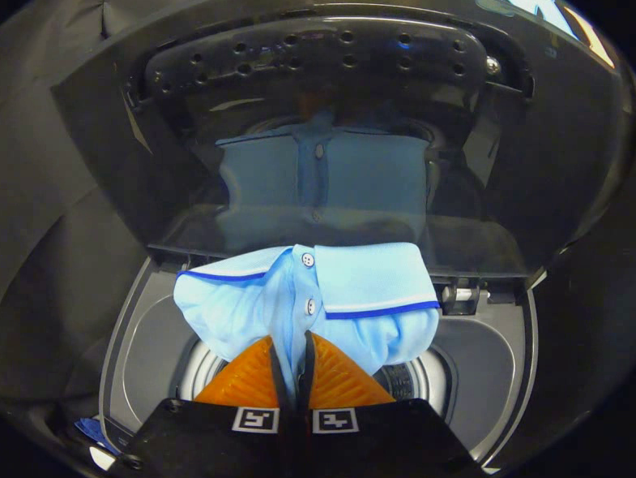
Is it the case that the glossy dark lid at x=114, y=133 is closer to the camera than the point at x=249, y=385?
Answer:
no
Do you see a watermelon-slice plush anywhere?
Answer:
no
